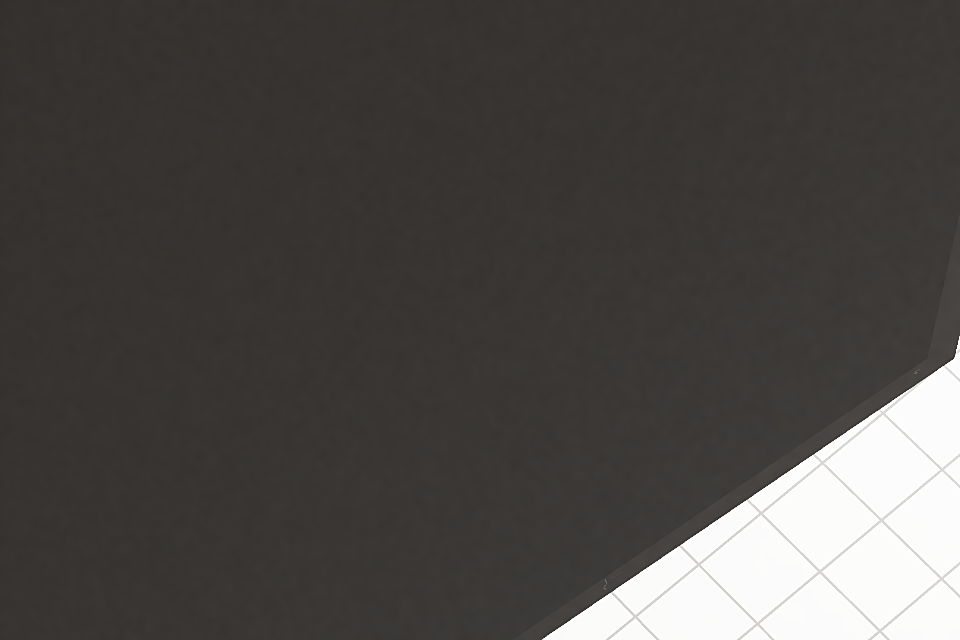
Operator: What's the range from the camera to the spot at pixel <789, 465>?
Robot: Roughly 26.3 inches.
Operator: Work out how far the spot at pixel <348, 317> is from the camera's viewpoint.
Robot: Its depth is about 19.4 inches.
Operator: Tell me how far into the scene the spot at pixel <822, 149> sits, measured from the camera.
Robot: 21.9 inches or so.
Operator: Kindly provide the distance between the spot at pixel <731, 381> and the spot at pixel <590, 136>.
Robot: Estimated: 4.8 inches.
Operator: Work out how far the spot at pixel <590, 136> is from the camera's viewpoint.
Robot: The spot at pixel <590, 136> sits about 19.6 inches away.
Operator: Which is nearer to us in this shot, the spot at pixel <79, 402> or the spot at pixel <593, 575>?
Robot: The nearer one is the spot at pixel <79, 402>.
